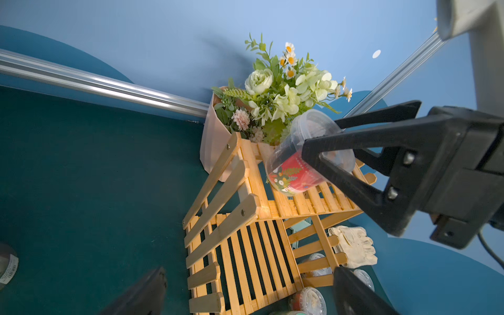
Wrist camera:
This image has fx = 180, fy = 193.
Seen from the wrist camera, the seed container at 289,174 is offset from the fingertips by 38 mm right.
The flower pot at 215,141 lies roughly 304 mm from the fingertips.
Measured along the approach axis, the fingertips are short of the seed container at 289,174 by 84 mm.
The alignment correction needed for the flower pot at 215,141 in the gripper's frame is 68 mm left and 29 mm down.
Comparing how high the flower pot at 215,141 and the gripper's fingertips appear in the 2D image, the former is higher.
